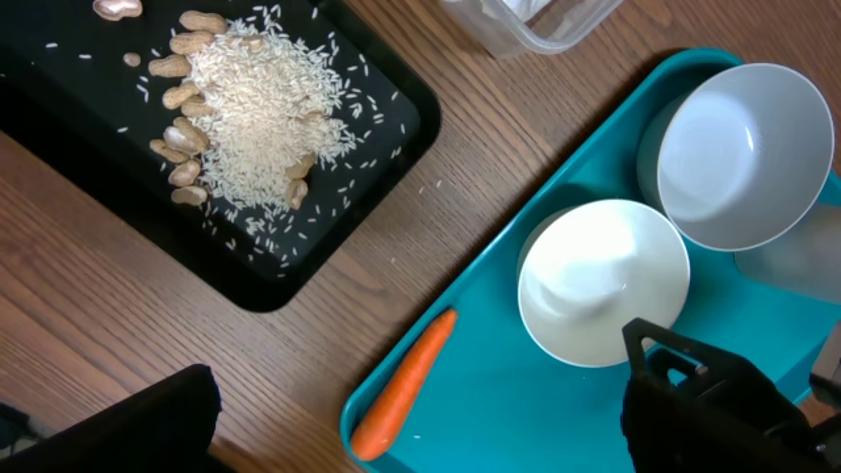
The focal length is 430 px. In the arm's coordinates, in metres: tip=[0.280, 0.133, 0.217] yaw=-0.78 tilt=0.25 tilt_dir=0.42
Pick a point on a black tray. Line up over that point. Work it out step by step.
Black tray: pixel (71, 97)
Where the gripper would land: (392, 215)
Offset right in the image: about -0.210 m
Offset up in the image: about 0.080 m
Image right, in the arm's axes = (cos(yaw), sin(yaw)) = (cos(-0.78), sin(-0.78)) = (0.711, -0.703)
Image up, in the arm's axes = (-sin(yaw), cos(yaw)) = (0.703, 0.711)
Move = offset right * image right + offset up * image up = -0.210 * (0.711, -0.703) + 0.080 * (0.703, 0.711) = (-0.093, 0.205) m
New position = tip + move = (0.280, 0.133) + (-0.093, 0.205) = (0.187, 0.338) m
Length of the move = sqrt((-0.093)^2 + 0.205^2) = 0.225 m
Lined up already (within 0.02 m)? 0.225 >= 0.02, so no
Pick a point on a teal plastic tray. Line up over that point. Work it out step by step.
Teal plastic tray: pixel (515, 413)
Where the gripper would land: (392, 215)
Offset right in the image: about 0.103 m
Offset up in the image: about -0.170 m
Image right, in the arm's axes = (cos(yaw), sin(yaw)) = (cos(-0.78), sin(-0.78)) = (0.711, -0.703)
Image up, in the arm's axes = (-sin(yaw), cos(yaw)) = (0.703, 0.711)
Move = offset right * image right + offset up * image up = 0.103 * (0.711, -0.703) + (-0.170) * (0.703, 0.711) = (-0.046, -0.193) m
New position = tip + move = (0.280, 0.133) + (-0.046, -0.193) = (0.234, -0.060) m
Length of the move = sqrt((-0.046)^2 + (-0.193)^2) = 0.198 m
Lined up already (within 0.02 m)? 0.198 >= 0.02, so no
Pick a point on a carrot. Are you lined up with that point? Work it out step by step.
Carrot: pixel (377, 431)
Where the gripper would land: (392, 215)
Offset right in the image: about -0.012 m
Offset up in the image: about -0.160 m
Image right, in the arm's axes = (cos(yaw), sin(yaw)) = (cos(-0.78), sin(-0.78)) = (0.711, -0.703)
Image up, in the arm's axes = (-sin(yaw), cos(yaw)) = (0.703, 0.711)
Move = offset right * image right + offset up * image up = -0.012 * (0.711, -0.703) + (-0.160) * (0.703, 0.711) = (-0.121, -0.105) m
New position = tip + move = (0.280, 0.133) + (-0.121, -0.105) = (0.159, 0.028) m
Length of the move = sqrt((-0.121)^2 + (-0.105)^2) = 0.160 m
Lined up (within 0.02 m)? 0.160 >= 0.02, so no
